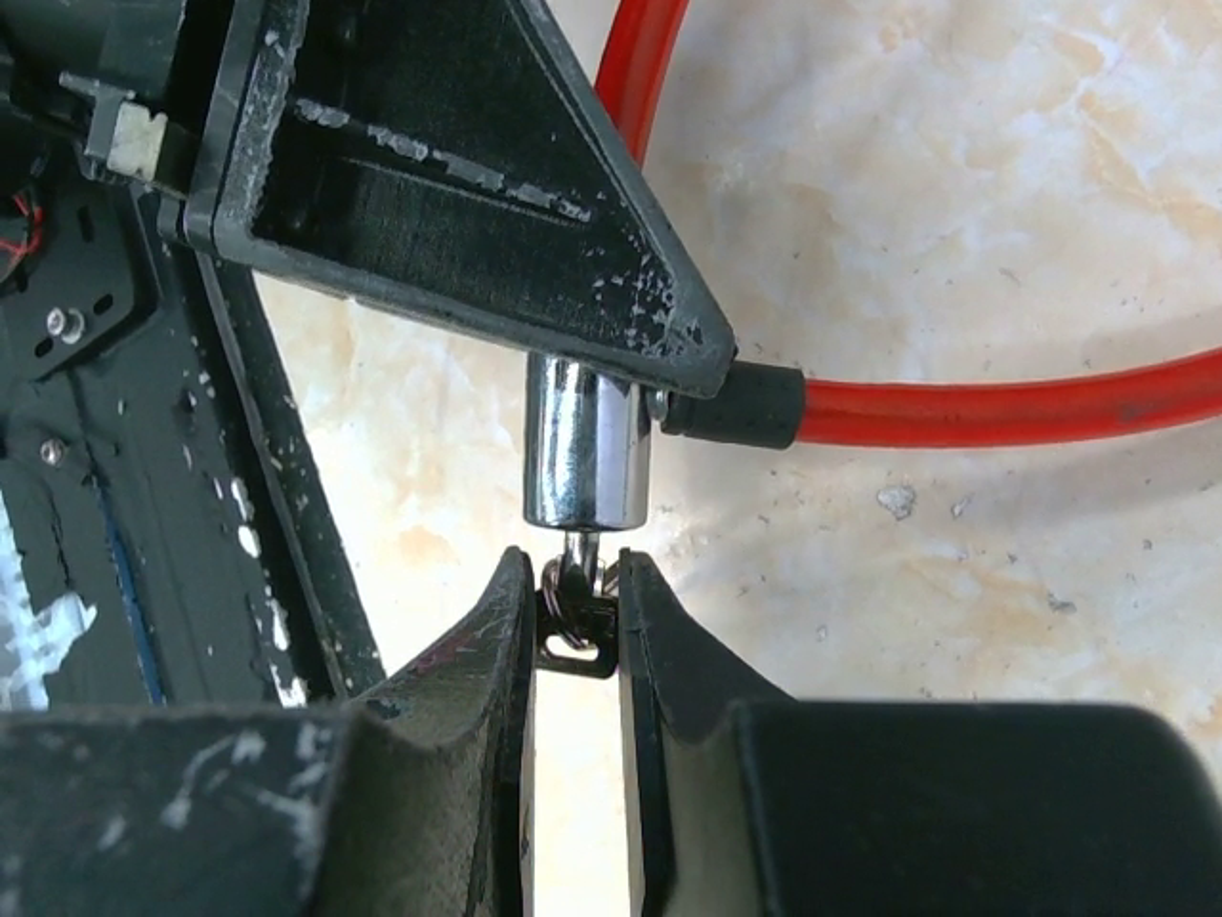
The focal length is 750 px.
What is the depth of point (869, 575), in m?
0.191
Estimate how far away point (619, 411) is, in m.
0.133
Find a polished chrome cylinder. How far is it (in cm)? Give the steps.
Location: (587, 419)
Opposite edges: (525, 442), (647, 445)
Span in the image = sqrt((647 - 525)^2 + (445 - 442)^2) = 122 px
True span: about 2.2 cm
Depth = focal length * true span / span in the image = 750 * 2.2 / 122 = 13.5 cm
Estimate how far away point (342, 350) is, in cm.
25.4
